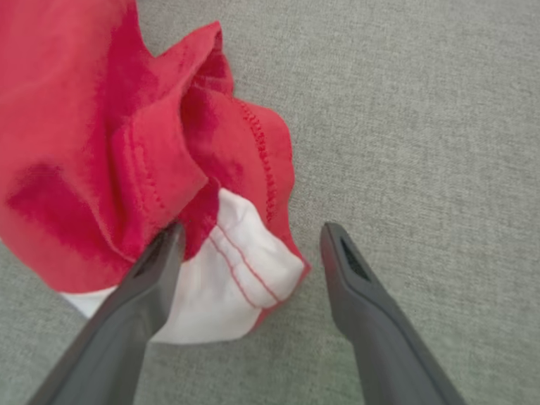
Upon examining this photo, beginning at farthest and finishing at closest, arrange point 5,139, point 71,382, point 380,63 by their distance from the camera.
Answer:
point 380,63 > point 5,139 > point 71,382

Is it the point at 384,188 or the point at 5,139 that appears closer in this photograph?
the point at 5,139

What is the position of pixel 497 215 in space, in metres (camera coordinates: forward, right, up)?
(0.129, 0.083, -0.005)

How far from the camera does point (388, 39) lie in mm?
175

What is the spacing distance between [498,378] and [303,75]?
13.5 cm

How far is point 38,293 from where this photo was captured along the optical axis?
0.11m

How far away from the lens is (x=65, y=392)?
0.06 metres

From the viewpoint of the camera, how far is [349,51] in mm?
170

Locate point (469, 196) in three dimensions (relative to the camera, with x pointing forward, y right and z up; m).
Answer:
(0.133, 0.075, 0.002)

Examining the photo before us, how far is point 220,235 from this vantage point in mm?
99

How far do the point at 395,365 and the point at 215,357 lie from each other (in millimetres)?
58

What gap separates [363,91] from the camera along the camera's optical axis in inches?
6.17

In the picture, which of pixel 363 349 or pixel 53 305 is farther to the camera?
pixel 53 305

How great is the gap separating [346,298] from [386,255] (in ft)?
0.14

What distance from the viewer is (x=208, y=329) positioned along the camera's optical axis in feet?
0.33

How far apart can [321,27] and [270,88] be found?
0.05 meters

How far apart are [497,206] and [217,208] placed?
4.12 inches

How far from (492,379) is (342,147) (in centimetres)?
9.2

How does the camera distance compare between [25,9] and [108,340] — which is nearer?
[108,340]

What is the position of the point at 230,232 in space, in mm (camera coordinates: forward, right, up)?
(98, -11, -8)

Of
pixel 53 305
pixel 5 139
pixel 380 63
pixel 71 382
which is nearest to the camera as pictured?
pixel 71 382

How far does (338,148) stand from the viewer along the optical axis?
0.464ft

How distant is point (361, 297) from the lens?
0.08 meters
